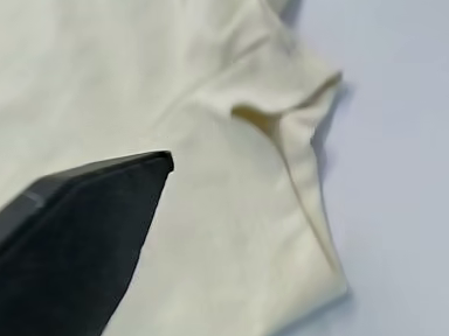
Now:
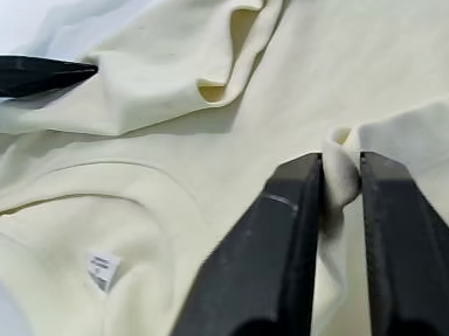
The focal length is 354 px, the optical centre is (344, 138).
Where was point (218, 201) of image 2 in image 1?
out of view
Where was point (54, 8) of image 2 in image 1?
out of view
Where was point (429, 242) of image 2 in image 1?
on the gripper
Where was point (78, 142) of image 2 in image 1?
out of view
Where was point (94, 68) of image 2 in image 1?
out of view
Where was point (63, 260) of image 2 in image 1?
out of view
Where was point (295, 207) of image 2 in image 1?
on the gripper
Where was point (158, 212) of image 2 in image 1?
out of view
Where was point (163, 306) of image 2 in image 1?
out of view
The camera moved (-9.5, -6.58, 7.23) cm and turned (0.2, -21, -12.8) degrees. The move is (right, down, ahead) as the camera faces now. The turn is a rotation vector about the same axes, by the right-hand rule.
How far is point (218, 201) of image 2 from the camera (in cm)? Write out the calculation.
Match in image 1: out of view, so can't triangulate
Estimated depth ≈ 15.5 cm
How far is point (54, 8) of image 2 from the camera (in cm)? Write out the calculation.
Match in image 1: out of view, so can't triangulate
Estimated depth ≈ 25.8 cm
